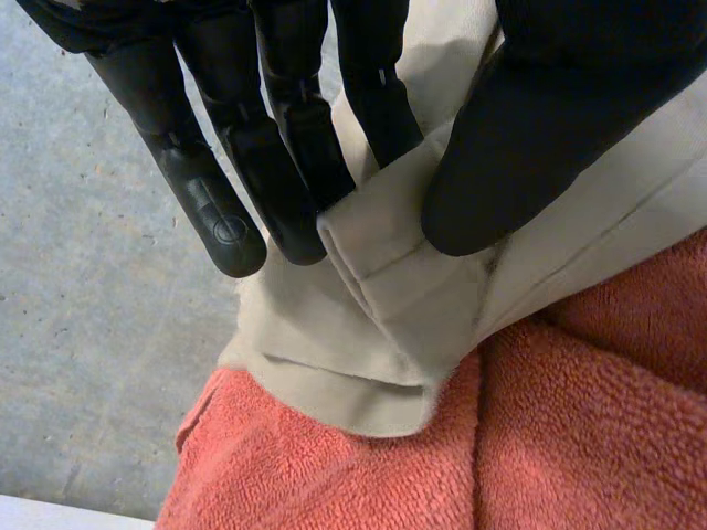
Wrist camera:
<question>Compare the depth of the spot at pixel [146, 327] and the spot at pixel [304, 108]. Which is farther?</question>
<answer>The spot at pixel [146, 327].</answer>
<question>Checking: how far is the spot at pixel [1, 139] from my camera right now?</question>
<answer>About 42.8 cm.</answer>
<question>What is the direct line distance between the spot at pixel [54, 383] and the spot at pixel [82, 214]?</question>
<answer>About 18.0 cm.</answer>
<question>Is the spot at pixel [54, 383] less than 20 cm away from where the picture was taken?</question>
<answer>Nope.</answer>
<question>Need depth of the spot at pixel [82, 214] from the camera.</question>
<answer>About 45.6 cm.</answer>
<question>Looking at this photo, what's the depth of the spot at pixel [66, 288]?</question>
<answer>About 45.2 cm.</answer>
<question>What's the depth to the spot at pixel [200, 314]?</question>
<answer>About 50.5 cm.</answer>
